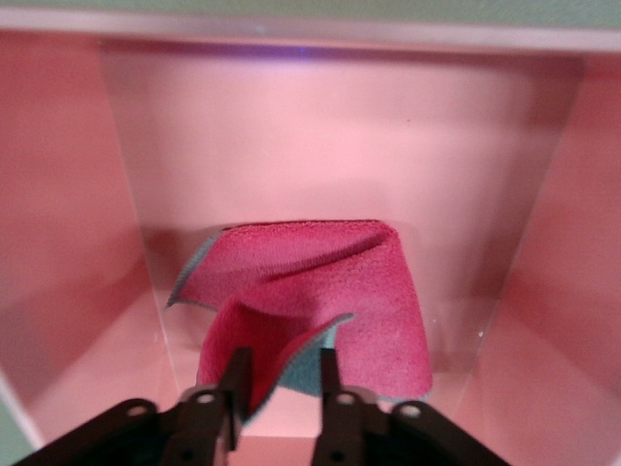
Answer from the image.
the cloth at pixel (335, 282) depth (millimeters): 197
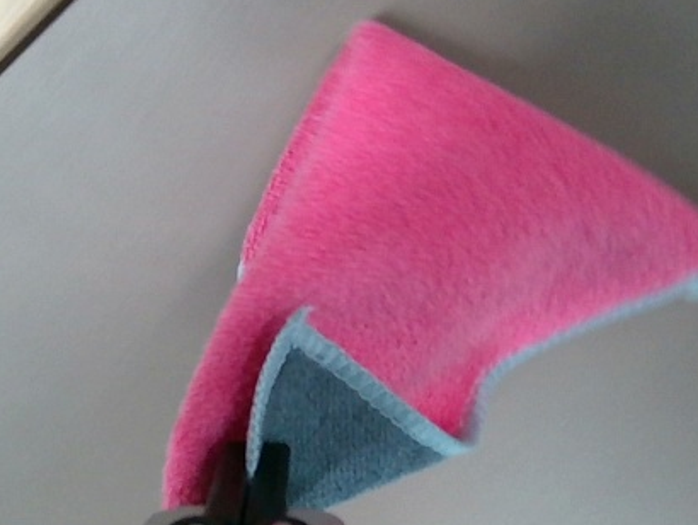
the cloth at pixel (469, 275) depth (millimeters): 212
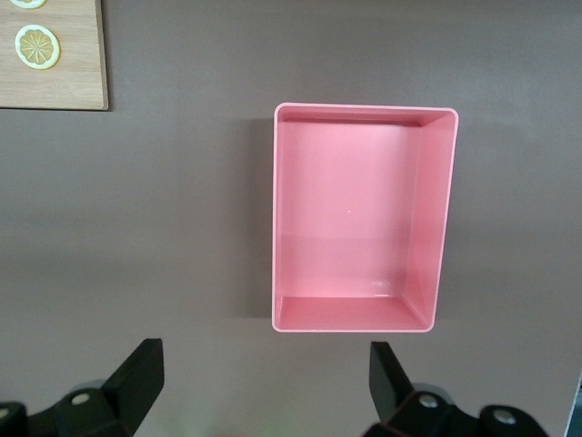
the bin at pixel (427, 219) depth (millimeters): 541
